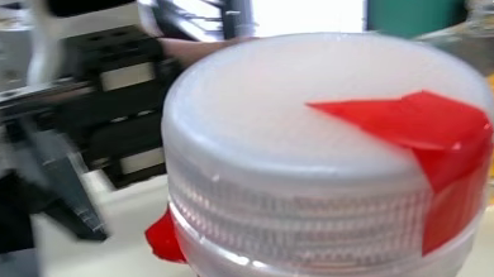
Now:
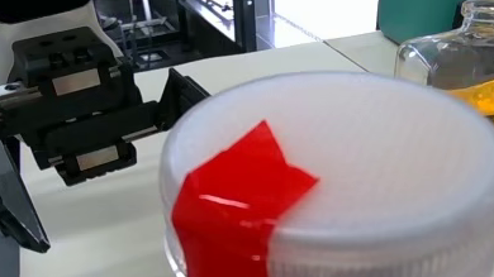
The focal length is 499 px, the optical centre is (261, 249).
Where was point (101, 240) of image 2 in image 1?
[124, 255]
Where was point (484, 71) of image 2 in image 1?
out of view
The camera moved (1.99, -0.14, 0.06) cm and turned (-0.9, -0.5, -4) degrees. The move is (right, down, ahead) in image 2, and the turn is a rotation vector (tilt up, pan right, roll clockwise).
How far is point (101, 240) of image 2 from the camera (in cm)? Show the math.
Match in image 1: (124, 255)
Lens distortion: small
Without the rotation = (124, 255) rotated by (0.9, 0.5, 4) degrees = (129, 238)
Parallax in x = 129 - 101 = 28 px
Pixels from centre = 129 - 261 = -132 px
Depth = (focal length * move right - pixels from centre * move ahead) / parallax = (499 * 1.99 - (-132) * 0.06) / 28 = (993.01 - (-7.92)) / 28 = 1000.93 / 28 = 35.7 cm
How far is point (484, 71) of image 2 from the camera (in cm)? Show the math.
Match in image 1: out of view, so can't triangulate
Depth ~ 31.7 cm
